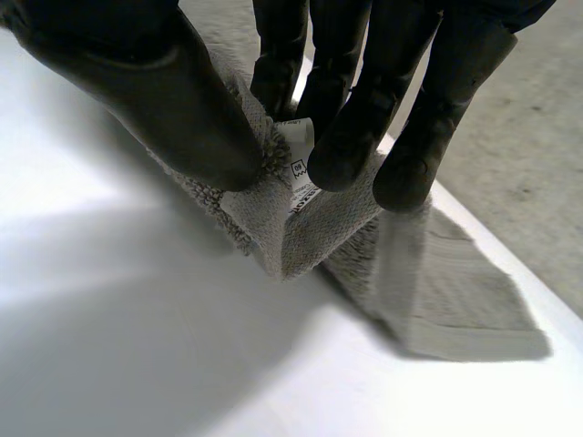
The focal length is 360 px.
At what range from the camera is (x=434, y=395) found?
17.8cm

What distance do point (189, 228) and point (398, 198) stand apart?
0.09 metres

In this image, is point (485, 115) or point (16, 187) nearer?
point (16, 187)

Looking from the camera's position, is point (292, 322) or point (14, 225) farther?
point (292, 322)

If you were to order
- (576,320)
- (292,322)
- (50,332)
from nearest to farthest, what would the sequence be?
(50,332), (292,322), (576,320)

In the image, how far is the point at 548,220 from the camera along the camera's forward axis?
1.685 feet

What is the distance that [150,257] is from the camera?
5.36 inches

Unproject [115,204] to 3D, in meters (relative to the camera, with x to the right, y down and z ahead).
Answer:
(-0.069, -0.004, 0.143)

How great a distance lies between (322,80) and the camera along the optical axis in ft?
0.47

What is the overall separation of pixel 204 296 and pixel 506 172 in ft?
1.80

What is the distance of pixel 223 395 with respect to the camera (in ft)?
0.37

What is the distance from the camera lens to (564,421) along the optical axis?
24.3 cm

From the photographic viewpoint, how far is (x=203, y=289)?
140 millimetres

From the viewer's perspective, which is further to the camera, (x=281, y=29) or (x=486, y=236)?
(x=486, y=236)

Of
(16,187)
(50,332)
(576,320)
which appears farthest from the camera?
(576,320)

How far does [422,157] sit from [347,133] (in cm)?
2.3

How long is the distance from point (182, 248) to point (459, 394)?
0.541ft

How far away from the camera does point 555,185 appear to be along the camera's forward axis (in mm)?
505

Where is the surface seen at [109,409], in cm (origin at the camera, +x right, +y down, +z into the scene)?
(-4.7, 5.1, 9.4)

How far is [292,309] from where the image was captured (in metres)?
0.16

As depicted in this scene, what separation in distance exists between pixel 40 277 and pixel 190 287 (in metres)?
0.05

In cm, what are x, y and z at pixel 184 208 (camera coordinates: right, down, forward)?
(-4.7, -0.3, 16.4)
